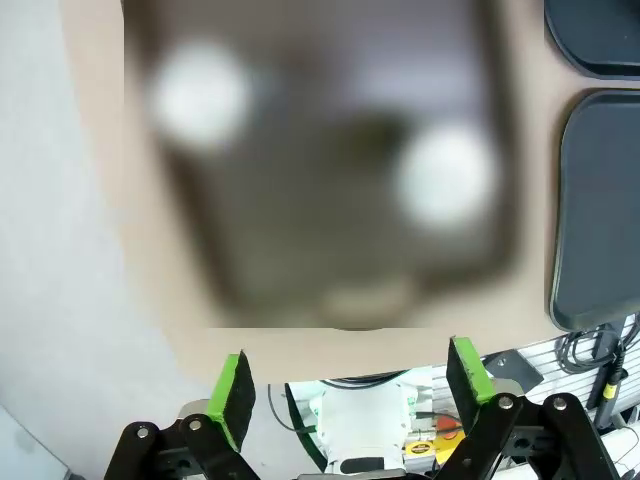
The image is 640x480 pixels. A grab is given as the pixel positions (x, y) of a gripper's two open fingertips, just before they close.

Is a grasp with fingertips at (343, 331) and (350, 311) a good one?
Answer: Yes

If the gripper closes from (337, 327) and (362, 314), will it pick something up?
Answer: No

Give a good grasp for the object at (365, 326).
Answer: [[347, 332], [352, 309]]

